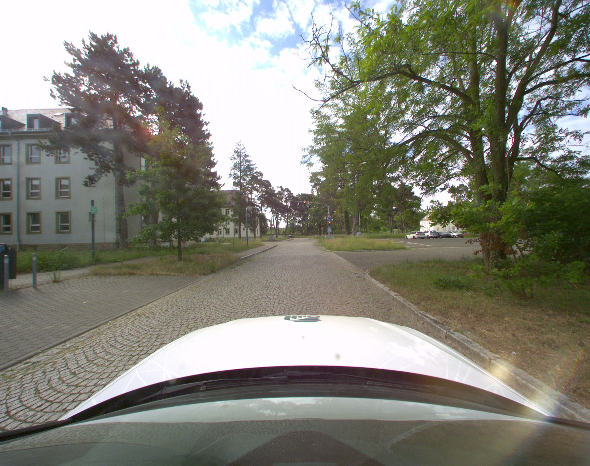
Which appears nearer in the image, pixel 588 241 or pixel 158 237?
pixel 588 241

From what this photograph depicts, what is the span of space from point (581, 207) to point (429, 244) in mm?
19176

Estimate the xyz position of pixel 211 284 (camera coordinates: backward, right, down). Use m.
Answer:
(-7.40, -2.93, 1.73)

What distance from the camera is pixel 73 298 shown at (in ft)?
19.6

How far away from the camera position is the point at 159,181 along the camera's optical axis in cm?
990

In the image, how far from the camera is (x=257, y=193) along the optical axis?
61203 millimetres

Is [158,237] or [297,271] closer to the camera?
[297,271]

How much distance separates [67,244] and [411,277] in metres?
30.9

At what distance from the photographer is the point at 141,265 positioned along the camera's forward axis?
10200mm

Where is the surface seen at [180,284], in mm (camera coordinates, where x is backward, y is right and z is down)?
(-7687, -4116, 1797)

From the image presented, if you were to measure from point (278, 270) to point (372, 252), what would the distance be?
940 centimetres

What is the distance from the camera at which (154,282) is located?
7.83m

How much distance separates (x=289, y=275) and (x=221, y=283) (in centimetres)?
237

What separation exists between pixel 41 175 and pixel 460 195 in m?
34.6

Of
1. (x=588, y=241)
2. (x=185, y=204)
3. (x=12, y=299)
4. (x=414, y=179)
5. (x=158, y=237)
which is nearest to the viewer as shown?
(x=414, y=179)

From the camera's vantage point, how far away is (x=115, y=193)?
22244 mm

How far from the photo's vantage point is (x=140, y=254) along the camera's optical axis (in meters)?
15.7

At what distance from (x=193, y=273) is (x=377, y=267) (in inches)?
298

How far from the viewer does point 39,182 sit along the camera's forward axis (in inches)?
933

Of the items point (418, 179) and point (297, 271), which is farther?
point (297, 271)

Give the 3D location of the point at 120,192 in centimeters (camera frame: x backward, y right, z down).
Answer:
(-1928, -1562, -339)

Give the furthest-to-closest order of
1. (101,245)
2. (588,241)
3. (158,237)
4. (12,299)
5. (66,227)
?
(66,227), (101,245), (158,237), (12,299), (588,241)

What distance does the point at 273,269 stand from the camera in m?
9.54
